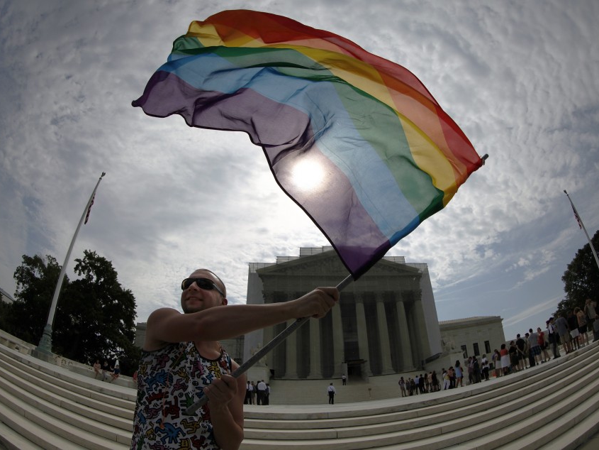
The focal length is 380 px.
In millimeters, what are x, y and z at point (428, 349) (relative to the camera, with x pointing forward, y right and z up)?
(41355, 14204, -13673)

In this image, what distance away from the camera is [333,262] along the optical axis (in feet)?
142

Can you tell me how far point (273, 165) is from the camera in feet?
9.24

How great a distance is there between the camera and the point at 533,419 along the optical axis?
6833 mm

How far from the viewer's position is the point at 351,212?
2.59 m

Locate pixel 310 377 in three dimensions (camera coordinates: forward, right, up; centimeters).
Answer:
(3646, 111, -1468)

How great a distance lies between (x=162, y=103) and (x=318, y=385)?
32314 mm

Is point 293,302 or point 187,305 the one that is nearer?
point 293,302

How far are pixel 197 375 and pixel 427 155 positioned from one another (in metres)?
2.29

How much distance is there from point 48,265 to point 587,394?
4042cm

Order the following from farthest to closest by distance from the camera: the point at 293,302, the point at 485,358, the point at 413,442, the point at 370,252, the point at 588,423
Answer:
1. the point at 485,358
2. the point at 413,442
3. the point at 588,423
4. the point at 370,252
5. the point at 293,302

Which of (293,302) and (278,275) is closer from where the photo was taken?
(293,302)

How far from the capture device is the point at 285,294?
42.1m

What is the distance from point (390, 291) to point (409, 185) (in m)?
42.4

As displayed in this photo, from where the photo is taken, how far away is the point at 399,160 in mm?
2895

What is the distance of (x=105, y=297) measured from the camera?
3448 cm

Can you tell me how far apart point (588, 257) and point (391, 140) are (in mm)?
50088

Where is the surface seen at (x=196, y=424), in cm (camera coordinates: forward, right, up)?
(157, -43, -82)

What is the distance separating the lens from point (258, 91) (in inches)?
124

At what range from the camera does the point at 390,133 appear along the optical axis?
3.01 meters

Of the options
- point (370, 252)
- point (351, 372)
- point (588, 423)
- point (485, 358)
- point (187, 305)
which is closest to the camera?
point (187, 305)

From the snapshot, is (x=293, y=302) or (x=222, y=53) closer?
(x=293, y=302)

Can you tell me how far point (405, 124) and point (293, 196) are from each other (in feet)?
3.88
